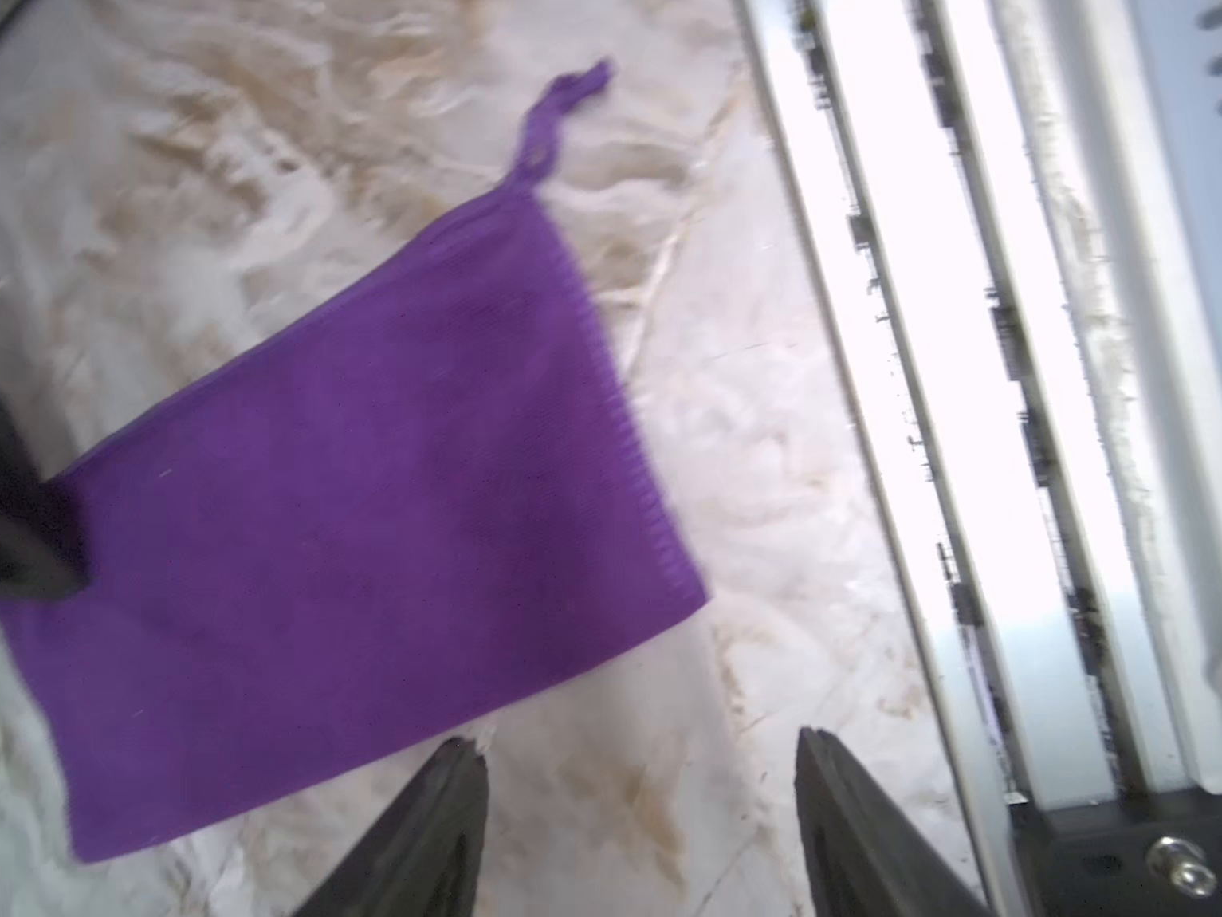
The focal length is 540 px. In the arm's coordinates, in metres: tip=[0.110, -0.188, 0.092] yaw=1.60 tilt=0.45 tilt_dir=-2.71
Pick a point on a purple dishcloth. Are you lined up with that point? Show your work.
Purple dishcloth: pixel (383, 540)
Spot straight below the gripper: (691, 600)
Gap right in the picture ≈ -0.112 m
Gap up in the picture ≈ 0.015 m
Picture right, in the arm's axes = (cos(yaw), sin(yaw)) = (cos(1.60), sin(1.60)) = (-0.029, 1.000)
Picture up, in the arm's axes = (-sin(yaw), cos(yaw)) = (-1.000, -0.029)
Move = gap right · picture right + gap up · picture up = -0.112 · (-0.029, 1.000) + 0.015 · (-1.000, -0.029) = (-0.012, -0.112) m
New position = tip + move = (0.110, -0.188) + (-0.012, -0.112) = (0.098, -0.300) m
Distance to move = √((-0.012)² + (-0.112)²) = 0.113 m
Lined up (within 0.02 m)? 0.113 ≥ 0.02, so no
